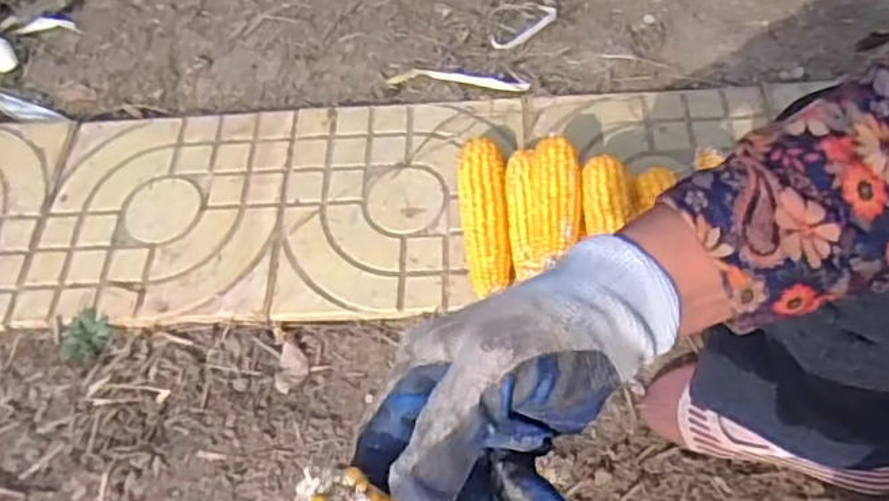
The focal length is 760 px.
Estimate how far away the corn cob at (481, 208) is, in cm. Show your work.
Opposite edges: (476, 137), (486, 296)
True span ~ 17.7 cm
Span in pixels = sqrt((486 - 476)**2 + (296 - 137)**2) = 159 px
Depth = focal length * true span / span in pixels = 760 * 17.7 / 159 = 84.6 cm
